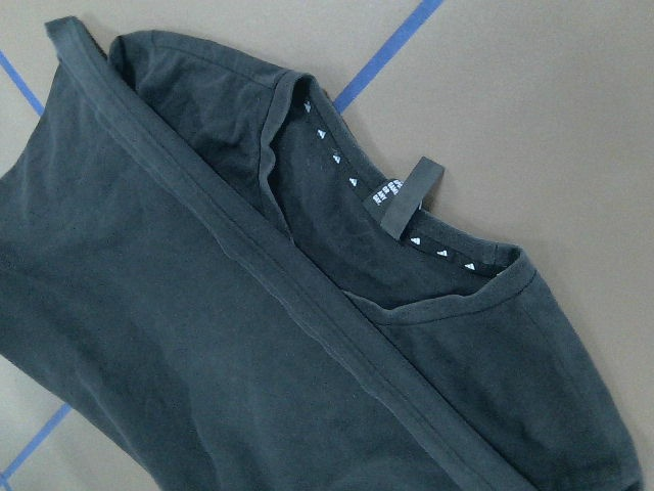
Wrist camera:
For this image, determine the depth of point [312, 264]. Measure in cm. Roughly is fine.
34 centimeters
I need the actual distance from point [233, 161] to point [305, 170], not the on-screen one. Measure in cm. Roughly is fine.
6 centimeters
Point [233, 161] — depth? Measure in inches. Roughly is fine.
14 inches
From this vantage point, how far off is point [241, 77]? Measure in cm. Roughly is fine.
34 centimeters
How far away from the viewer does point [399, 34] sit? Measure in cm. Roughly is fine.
30 centimeters
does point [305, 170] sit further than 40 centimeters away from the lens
no
